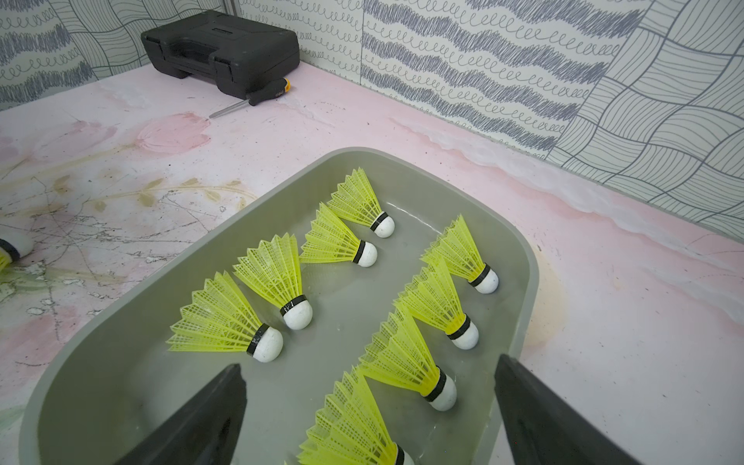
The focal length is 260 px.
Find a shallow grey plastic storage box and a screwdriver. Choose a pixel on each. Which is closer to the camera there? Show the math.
Shallow grey plastic storage box: at (112, 386), depth ≈ 19.6 cm
Screwdriver: at (275, 89), depth ≈ 48.8 cm
Comparison: 19.6 < 48.8
Closer to the camera: shallow grey plastic storage box
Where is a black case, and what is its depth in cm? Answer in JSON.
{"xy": [236, 50], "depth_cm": 46.2}
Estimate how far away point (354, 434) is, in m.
0.16
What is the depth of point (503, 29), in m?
0.40
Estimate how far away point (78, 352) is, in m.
0.17
